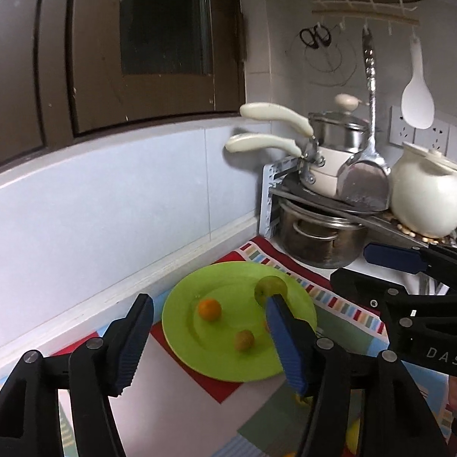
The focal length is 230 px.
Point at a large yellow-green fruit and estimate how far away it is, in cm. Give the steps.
Pixel: (272, 285)
Endpoints: (254, 297), (285, 283)
Size in the image = √((285 - 254)² + (297 - 283)²) = 34 px
Actual size ≈ 5.0 cm
Distance from the camera = focal length × actual size / size in the image = 230 × 5.0 / 34 = 33.8 cm
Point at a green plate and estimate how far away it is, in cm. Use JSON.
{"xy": [202, 345], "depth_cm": 28.8}
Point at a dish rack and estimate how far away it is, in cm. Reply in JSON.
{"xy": [274, 172], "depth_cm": 42.6}
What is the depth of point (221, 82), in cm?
38.4
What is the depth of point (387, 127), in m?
0.36
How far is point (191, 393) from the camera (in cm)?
23.4
